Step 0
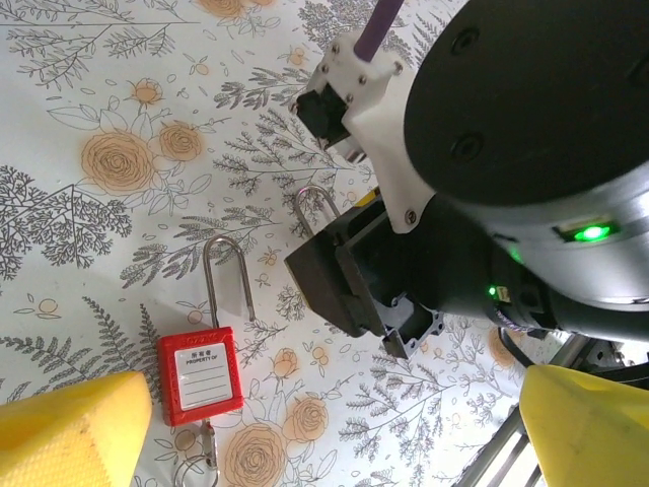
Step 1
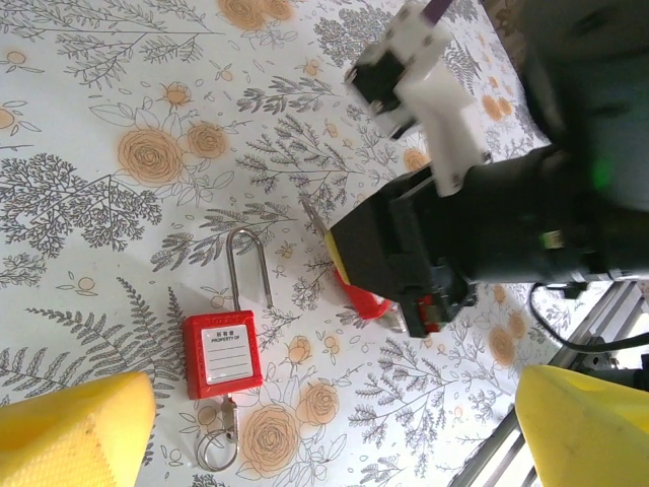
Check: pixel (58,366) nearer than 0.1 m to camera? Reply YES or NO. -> NO
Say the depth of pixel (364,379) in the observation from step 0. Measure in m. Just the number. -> 0.286
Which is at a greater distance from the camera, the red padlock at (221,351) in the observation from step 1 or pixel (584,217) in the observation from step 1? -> red padlock at (221,351) in the observation from step 1
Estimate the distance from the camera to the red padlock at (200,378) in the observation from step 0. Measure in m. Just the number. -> 0.207
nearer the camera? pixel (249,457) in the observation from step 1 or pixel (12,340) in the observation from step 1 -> pixel (12,340) in the observation from step 1
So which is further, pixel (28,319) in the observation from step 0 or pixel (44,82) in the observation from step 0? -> pixel (44,82) in the observation from step 0
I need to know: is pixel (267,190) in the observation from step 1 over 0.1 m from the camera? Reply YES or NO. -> YES
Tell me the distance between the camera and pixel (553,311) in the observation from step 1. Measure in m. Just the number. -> 0.471
